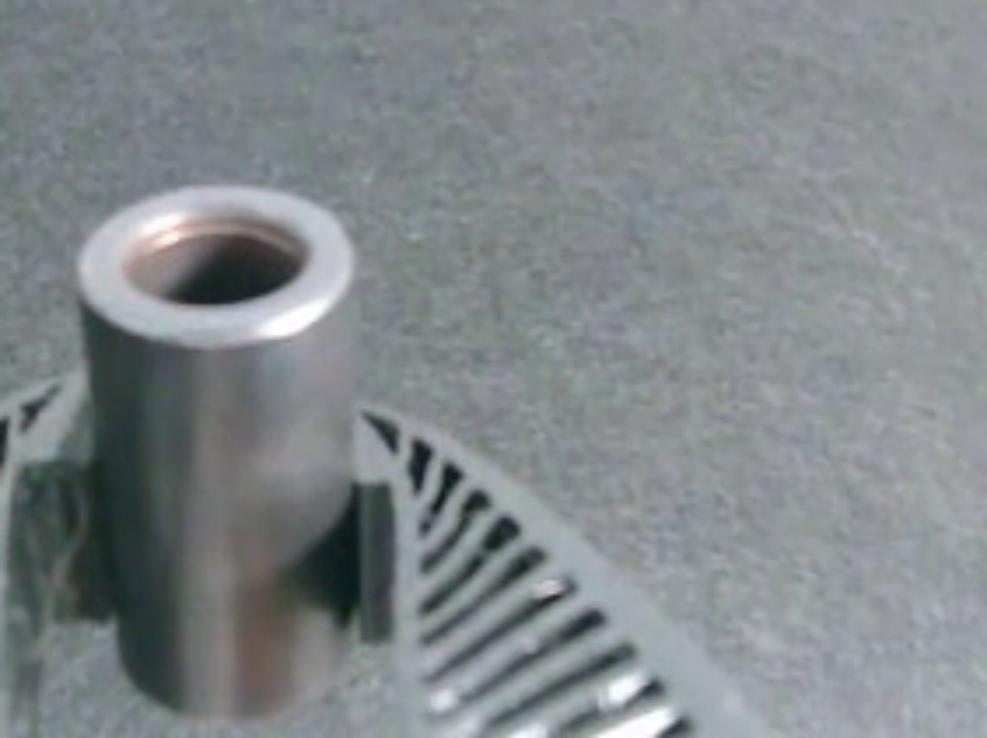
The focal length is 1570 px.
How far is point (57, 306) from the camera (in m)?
0.249
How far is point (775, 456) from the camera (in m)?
0.282
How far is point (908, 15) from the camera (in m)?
0.363
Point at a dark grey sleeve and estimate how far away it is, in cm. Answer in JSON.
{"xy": [215, 431], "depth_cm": 11.6}
